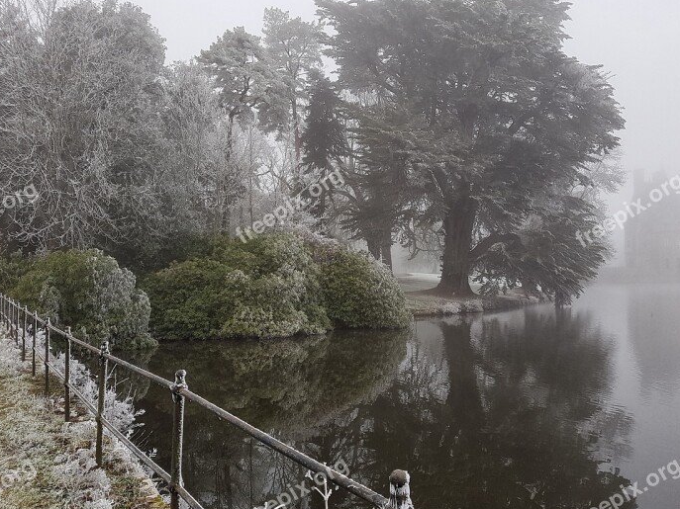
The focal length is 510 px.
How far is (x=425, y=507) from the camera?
4884mm

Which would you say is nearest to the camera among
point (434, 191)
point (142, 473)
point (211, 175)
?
point (142, 473)

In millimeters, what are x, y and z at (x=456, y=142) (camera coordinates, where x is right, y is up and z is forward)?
(5286, 5084, 23325)

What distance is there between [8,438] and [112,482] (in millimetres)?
1658

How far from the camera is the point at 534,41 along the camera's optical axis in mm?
22473

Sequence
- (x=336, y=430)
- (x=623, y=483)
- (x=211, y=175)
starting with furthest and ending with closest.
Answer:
(x=211, y=175)
(x=336, y=430)
(x=623, y=483)

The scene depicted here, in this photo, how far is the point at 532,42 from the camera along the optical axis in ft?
73.9

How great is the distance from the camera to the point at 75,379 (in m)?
7.01

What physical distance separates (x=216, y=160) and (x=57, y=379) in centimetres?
1460

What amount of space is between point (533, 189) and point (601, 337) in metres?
9.42

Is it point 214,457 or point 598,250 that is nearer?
point 214,457

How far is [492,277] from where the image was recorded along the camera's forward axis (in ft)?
85.1

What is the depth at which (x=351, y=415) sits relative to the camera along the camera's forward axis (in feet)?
25.1

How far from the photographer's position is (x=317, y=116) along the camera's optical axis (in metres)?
28.8

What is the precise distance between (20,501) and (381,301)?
567 inches

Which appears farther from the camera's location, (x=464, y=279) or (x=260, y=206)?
(x=464, y=279)

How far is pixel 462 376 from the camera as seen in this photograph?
10.6 metres

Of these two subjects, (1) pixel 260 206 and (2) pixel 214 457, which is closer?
(2) pixel 214 457

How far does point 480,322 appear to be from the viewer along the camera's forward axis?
20240 mm

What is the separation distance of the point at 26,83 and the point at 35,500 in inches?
603

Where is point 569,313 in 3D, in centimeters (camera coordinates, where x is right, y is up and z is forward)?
(1097, -283, 2498)

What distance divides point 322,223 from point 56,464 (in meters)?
21.0

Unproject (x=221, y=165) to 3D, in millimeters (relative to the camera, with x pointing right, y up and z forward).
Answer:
(-4755, 3563, 20161)
